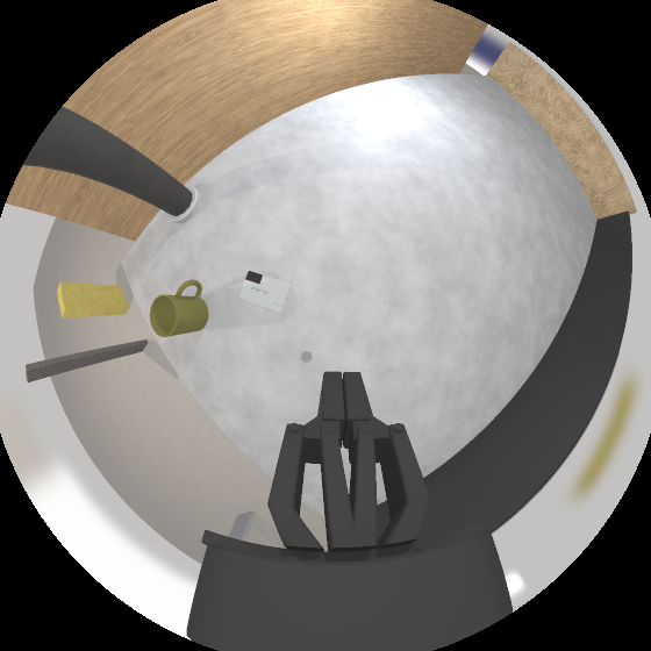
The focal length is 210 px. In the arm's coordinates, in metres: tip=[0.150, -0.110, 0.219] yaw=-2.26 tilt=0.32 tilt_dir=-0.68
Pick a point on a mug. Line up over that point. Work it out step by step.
Mug: at (186, 312)
Going straight down, the gripper lands at: (333, 337)
Gap right in the picture: about -0.244 m
Gap up in the picture: about 0.043 m
Picture right, in the arm's axes = (cos(yaw), sin(yaw)) = (cos(-2.26), sin(-2.26)) = (-0.636, -0.772)
Picture up, in the arm's axes = (-sin(yaw), cos(yaw)) = (0.772, -0.636)
Move = gap right * picture right + gap up * picture up = -0.244 * (-0.636, -0.772) + 0.043 * (0.772, -0.636) = (0.188, 0.161) m
New position = tip + move = (0.150, -0.110) + (0.188, 0.161) = (0.338, 0.051) m
Distance to move = sqrt(0.188^2 + 0.161^2) = 0.248 m
Lined up before moving (within 0.02 m)? 0.248 >= 0.02, so no
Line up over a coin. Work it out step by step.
Coin: at (306, 356)
Going straight down, the gripper lands at: (333, 337)
Gap right in the picture: about -0.047 m
Gap up in the picture: about -0.035 m
Picture right, in the arm's axes = (cos(yaw), sin(yaw)) = (cos(-2.26), sin(-2.26)) = (-0.636, -0.772)
Picture up, in the arm's axes = (-sin(yaw), cos(yaw)) = (0.772, -0.636)
Move = gap right * picture right + gap up * picture up = -0.047 * (-0.636, -0.772) + (-0.035) * (0.772, -0.636) = (0.003, 0.059) m
New position = tip + move = (0.150, -0.110) + (0.003, 0.059) = (0.153, -0.051) m
Distance to move = sqrt(0.003^2 + 0.059^2) = 0.059 m
Lined up before moving (within 0.02 m)? 0.059 >= 0.02, so no
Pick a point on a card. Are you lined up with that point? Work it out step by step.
Card: at (264, 291)
Going straight down, the gripper lands at: (333, 337)
Gap right in the picture: about -0.125 m
Gap up in the picture: about 0.080 m
Picture right, in the arm's axes = (cos(yaw), sin(yaw)) = (cos(-2.26), sin(-2.26)) = (-0.636, -0.772)
Picture up, in the arm's axes = (-sin(yaw), cos(yaw)) = (0.772, -0.636)
Move = gap right * picture right + gap up * picture up = -0.125 * (-0.636, -0.772) + 0.080 * (0.772, -0.636) = (0.141, 0.046) m
New position = tip + move = (0.150, -0.110) + (0.141, 0.046) = (0.291, -0.064) m
Distance to move = sqrt(0.141^2 + 0.046^2) = 0.148 m
Lined up (within 0.02 m)? 0.148 >= 0.02, so no
